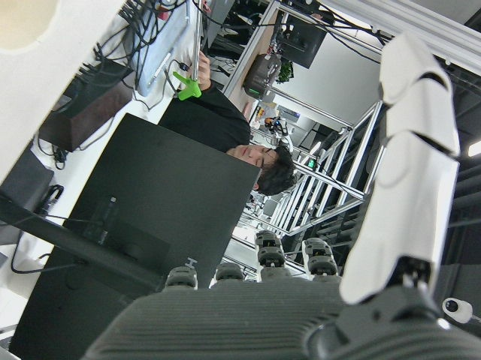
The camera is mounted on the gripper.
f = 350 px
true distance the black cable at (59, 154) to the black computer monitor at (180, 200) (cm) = 28
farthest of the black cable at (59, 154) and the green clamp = green clamp
